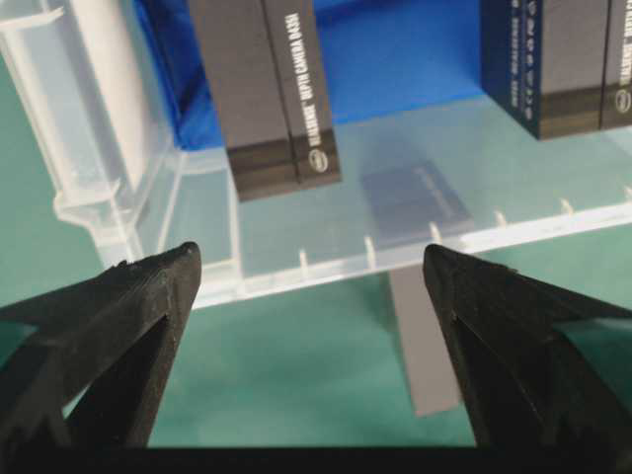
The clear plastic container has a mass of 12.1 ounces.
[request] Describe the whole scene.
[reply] Two dark gripper fingers reach in from the bottom of the view over a green surface. Beyond them is a clear plastic container with dark boxes bearing pale printed text and some bright blue material. A grey rectangular object is partly visible below the container's edge.
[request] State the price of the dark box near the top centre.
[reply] The photo doesn't show what that box costs, so I can't tell.
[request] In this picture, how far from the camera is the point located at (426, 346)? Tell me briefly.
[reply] Looks like 402 millimetres.
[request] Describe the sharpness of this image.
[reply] Slightly blurry and soft
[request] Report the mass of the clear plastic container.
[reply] 12.1 ounces
